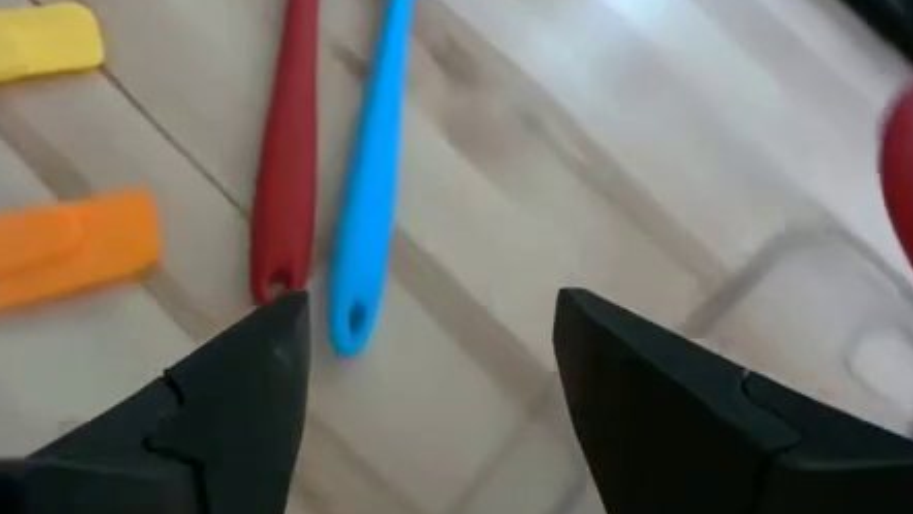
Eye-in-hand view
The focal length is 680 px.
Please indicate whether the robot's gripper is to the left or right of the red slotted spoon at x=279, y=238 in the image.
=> right
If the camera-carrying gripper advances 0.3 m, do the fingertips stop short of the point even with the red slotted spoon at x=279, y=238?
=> No
